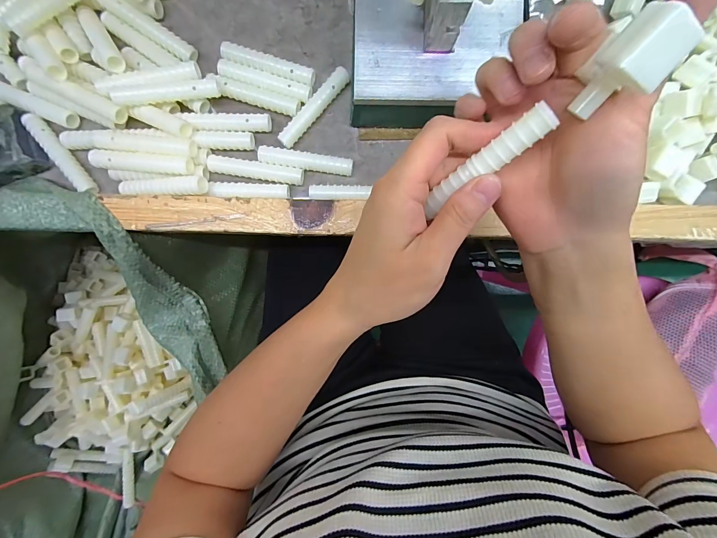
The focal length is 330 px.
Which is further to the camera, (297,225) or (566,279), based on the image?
(297,225)

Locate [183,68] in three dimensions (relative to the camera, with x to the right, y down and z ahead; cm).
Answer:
(-14.0, -16.0, 26.0)

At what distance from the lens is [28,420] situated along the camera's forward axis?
1.539ft

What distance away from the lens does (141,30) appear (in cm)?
26.8

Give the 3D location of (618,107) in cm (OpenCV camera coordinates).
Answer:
(11.0, -6.8, 13.7)

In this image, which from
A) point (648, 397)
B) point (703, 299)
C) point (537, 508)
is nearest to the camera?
point (537, 508)

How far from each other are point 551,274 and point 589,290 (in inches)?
0.83

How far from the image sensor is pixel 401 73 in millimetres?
237

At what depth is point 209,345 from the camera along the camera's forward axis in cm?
36.3

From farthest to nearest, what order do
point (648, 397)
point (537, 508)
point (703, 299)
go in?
point (703, 299), point (648, 397), point (537, 508)

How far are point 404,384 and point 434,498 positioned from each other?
0.151 metres

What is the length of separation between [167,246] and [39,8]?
0.665ft

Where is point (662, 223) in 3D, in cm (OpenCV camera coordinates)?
(24.3, -3.6, 26.0)

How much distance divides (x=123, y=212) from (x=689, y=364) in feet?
2.216

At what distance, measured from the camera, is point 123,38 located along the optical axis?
0.274 metres

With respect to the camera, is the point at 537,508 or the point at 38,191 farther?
the point at 38,191

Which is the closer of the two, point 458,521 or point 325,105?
point 458,521

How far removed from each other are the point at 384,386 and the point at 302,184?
23.5cm

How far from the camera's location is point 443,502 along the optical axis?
209 mm

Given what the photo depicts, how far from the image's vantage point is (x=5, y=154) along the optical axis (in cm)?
26.3

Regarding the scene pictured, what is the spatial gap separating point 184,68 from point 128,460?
1.770 ft

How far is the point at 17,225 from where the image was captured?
0.260 m

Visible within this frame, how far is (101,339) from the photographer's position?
46.6 cm
